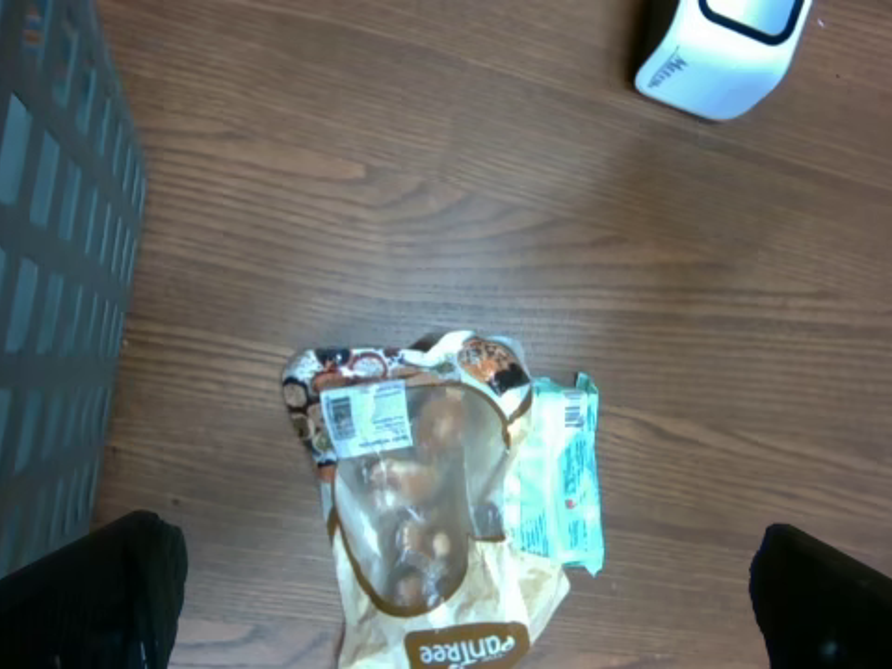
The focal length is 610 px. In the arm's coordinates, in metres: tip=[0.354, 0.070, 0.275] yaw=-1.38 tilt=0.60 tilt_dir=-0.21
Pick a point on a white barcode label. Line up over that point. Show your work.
White barcode label: pixel (363, 409)
Where the gripper would land: (344, 436)
Offset right in the image ≈ 0.010 m
Offset up in the image ≈ 0.014 m
Image right, in the arm's axes = (cos(yaw), sin(yaw)) = (cos(-1.38), sin(-1.38)) = (0.190, -0.982)
Image up, in the arm's axes = (-sin(yaw), cos(yaw)) = (0.982, 0.190)
Move = offset right · image right + offset up · image up = 0.010 · (0.190, -0.982) + 0.014 · (0.982, 0.190) = (0.016, -0.007) m
Target = tip + move = (0.354, 0.070) + (0.016, -0.007) = (0.370, 0.063) m
Length of the move = √(0.016² + (-0.007)²) = 0.017 m
Lined up before moving (within 0.02 m)? 0.017 < 0.02, so yes
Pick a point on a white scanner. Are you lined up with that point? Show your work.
White scanner: pixel (718, 62)
Where the gripper would land: (344, 436)
Offset right in the image ≈ 0.228 m
Offset up in the image ≈ 0.239 m
Image right, in the arm's axes = (cos(yaw), sin(yaw)) = (cos(-1.38), sin(-1.38)) = (0.190, -0.982)
Image up, in the arm's axes = (-sin(yaw), cos(yaw)) = (0.982, 0.190)
Move = offset right · image right + offset up · image up = 0.228 · (0.190, -0.982) + 0.239 · (0.982, 0.190) = (0.278, -0.178) m
Target = tip + move = (0.354, 0.070) + (0.278, -0.178) = (0.632, -0.108) m
Length of the move = √(0.278² + (-0.178)²) = 0.330 m
Lined up (within 0.02 m)? 0.330 ≥ 0.02, so no
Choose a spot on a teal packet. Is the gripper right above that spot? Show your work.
Teal packet: pixel (554, 493)
Where the gripper would land: (344, 436)
Offset right in the image ≈ 0.128 m
Offset up in the image ≈ -0.037 m
Image right, in the arm's axes = (cos(yaw), sin(yaw)) = (cos(-1.38), sin(-1.38)) = (0.190, -0.982)
Image up, in the arm's axes = (-sin(yaw), cos(yaw)) = (0.982, 0.190)
Move = offset right · image right + offset up · image up = 0.128 · (0.190, -0.982) + (-0.037) · (0.982, 0.190) = (-0.012, -0.133) m
Target = tip + move = (0.354, 0.070) + (-0.012, -0.133) = (0.342, -0.063) m
Length of the move = √((-0.012)² + (-0.133)²) = 0.134 m
Lined up (within 0.02 m)? 0.134 ≥ 0.02, so no
